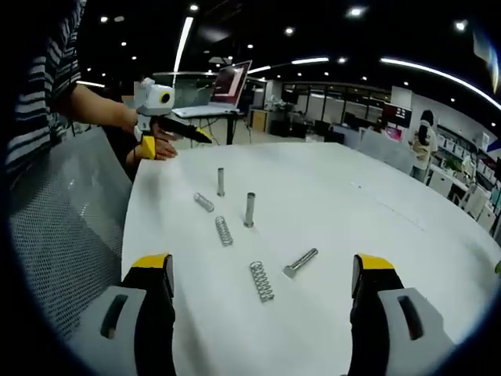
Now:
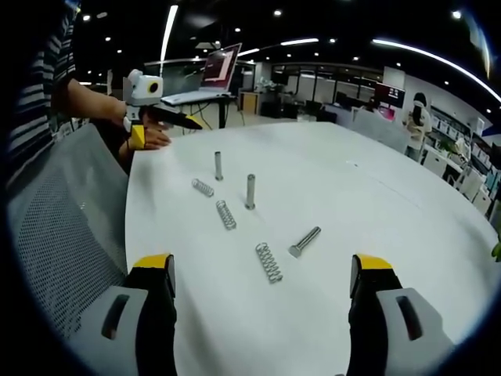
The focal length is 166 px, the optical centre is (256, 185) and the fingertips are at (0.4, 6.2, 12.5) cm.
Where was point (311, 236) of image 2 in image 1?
[307, 257]
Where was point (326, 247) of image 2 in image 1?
[323, 267]
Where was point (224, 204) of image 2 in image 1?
[222, 220]
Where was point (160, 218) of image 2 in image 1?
[161, 230]
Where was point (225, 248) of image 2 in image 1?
[220, 264]
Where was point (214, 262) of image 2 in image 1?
[207, 276]
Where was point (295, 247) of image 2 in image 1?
[289, 268]
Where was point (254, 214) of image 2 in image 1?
[252, 232]
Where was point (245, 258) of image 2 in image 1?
[239, 275]
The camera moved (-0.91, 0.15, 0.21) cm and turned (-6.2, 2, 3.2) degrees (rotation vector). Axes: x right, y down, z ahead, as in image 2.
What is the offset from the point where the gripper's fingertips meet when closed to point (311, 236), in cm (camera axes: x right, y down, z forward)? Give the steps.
In image 1: (307, 257)
Lens distortion: small
Without the rotation = (307, 257) rotated by (6.2, -2, -3.2) degrees = (302, 233)
Parallax in x = 302 − 311 = -9 px, too small to triangulate
Estimated depth ≈ 21.3 cm
Right of the camera ≈ 7.5 cm
Down from the camera ≈ 7.1 cm
From the fingertips = (right, down, depth) − fingertips = (7.5, 7.1, 21.3) − (0.4, 6.2, 12.5) = (7.1, 0.9, 8.8) cm
Between the fingers? no
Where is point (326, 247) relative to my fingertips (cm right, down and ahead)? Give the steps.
In image 1: (323, 267)
Lens distortion: too large to triangulate
Estimated depth ≈ 20.6 cm
Right of the camera ≈ 9.8 cm
Down from the camera ≈ 8.7 cm
From the fingertips = (right, down, depth) − fingertips = (9.8, 8.7, 20.6) − (0.4, 6.2, 12.5) = (9.4, 2.5, 8.1) cm
Between the fingers? no
